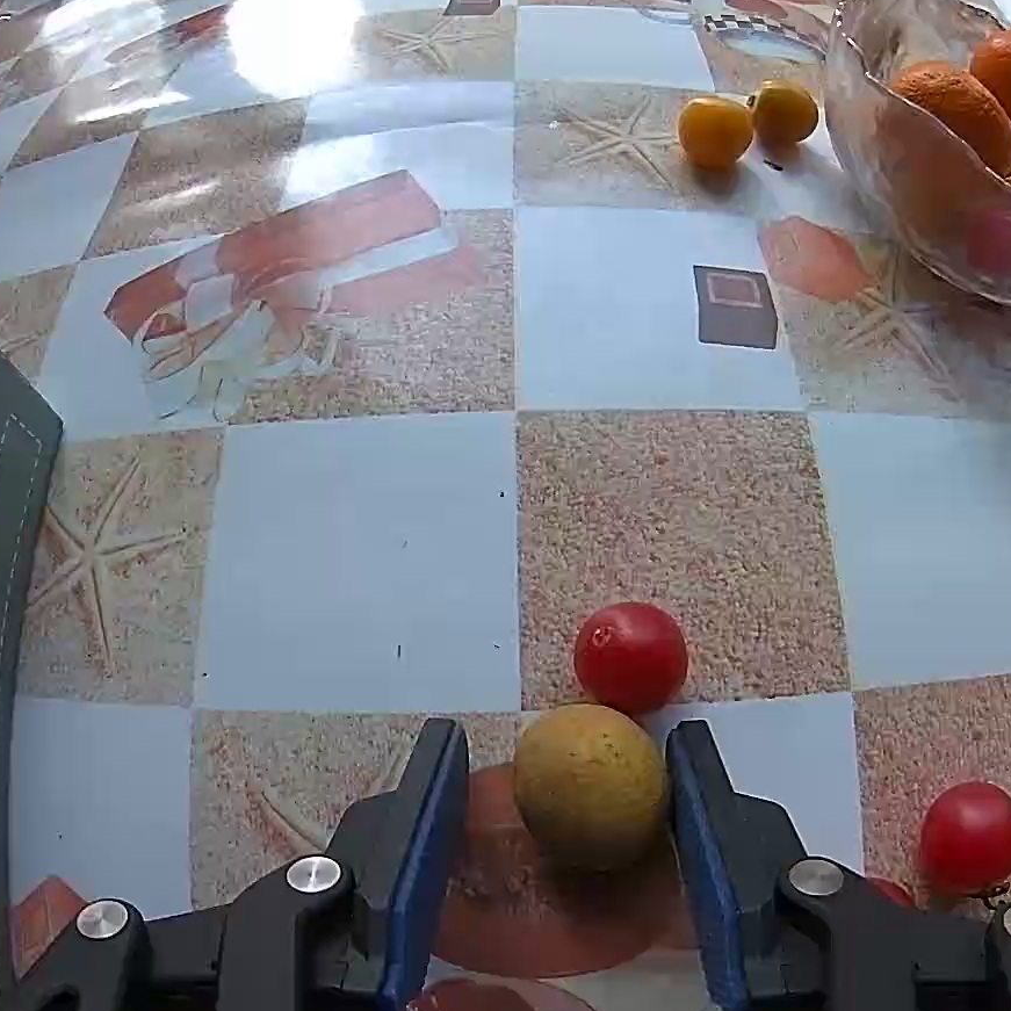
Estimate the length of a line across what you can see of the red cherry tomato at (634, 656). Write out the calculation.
Real span ~ 2.0 cm
Edges: (576, 669), (686, 646)
Span in pixels = sqrt((686 - 576)**2 + (669 - 646)**2) = 112 px
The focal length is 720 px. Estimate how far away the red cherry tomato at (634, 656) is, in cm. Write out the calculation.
Distance from the camera = focal length * real span / span in pixels = 720 * 2.0 / 112 = 12.9 cm
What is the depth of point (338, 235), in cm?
16.8
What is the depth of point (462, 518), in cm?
14.3
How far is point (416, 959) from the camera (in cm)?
7.5
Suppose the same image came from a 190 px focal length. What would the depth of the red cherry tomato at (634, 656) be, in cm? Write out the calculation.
Distance from the camera = focal length * real span / span in pixels = 190 * 2.0 / 112 = 3.4 cm
